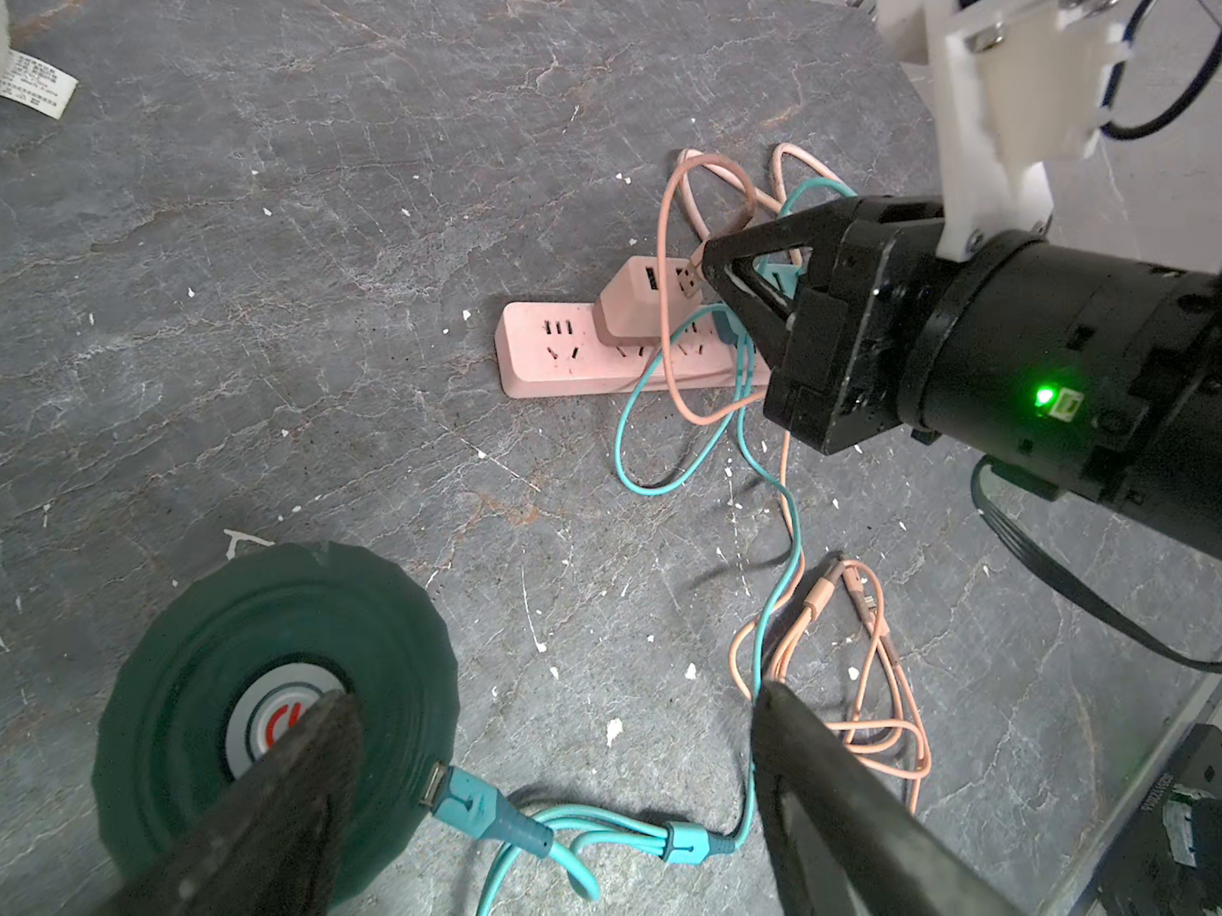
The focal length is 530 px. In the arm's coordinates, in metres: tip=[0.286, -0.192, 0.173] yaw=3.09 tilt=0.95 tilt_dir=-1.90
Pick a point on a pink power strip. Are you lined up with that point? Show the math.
Pink power strip: at (552, 357)
Where the gripper would land if it went straight down: (426, 699)
Gap right in the picture ≈ 0.047 m
Gap up in the picture ≈ 0.154 m
Picture right, in the arm's axes = (cos(yaw), sin(yaw)) = (cos(3.09), sin(3.09)) = (-0.999, 0.052)
Picture up, in the arm's axes = (-sin(yaw), cos(yaw)) = (-0.052, -0.999)
Move = gap right × picture right + gap up × picture up = 0.047 × (-0.999, 0.052) + 0.154 × (-0.052, -0.999) = (-0.055, -0.151) m
Goal = tip + move = (0.286, -0.192) + (-0.055, -0.151) = (0.231, -0.343) m
Distance to move = √((-0.055)² + (-0.151)²) = 0.161 m
Lined up (within 0.02 m)? 0.161 ≥ 0.02, so no
